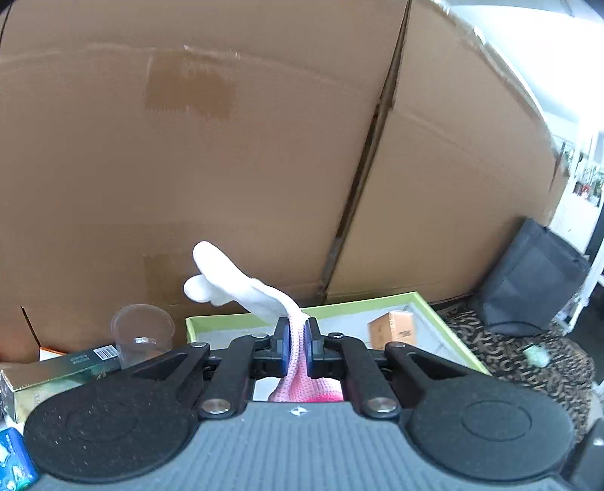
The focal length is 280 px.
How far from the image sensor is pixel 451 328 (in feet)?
1.569

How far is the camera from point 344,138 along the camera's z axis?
234mm

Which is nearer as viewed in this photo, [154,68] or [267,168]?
[154,68]

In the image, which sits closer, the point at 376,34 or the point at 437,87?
the point at 376,34

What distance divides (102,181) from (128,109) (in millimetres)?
55

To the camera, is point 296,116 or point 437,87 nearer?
point 296,116

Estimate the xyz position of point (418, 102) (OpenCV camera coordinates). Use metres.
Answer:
(0.121, -0.161, 0.239)

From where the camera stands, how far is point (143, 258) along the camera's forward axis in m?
0.206

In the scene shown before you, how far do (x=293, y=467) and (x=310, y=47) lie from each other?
241 mm

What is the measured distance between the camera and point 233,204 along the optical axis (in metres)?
0.222

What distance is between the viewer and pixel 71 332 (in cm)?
20.0

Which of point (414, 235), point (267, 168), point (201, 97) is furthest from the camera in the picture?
point (414, 235)

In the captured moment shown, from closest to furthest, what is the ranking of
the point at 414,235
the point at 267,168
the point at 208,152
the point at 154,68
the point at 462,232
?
1. the point at 154,68
2. the point at 208,152
3. the point at 267,168
4. the point at 414,235
5. the point at 462,232

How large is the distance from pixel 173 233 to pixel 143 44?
148 mm

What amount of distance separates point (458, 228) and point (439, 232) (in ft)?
0.186

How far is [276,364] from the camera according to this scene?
9.8cm

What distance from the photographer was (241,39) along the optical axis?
0.149 m

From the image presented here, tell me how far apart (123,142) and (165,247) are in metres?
0.092

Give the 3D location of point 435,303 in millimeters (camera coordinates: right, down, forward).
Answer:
(270, 91, 511)

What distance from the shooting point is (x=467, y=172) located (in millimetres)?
335

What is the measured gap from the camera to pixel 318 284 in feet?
1.065

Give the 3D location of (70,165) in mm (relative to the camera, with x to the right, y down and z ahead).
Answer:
(-161, -64, 139)

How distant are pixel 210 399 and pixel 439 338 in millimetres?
333
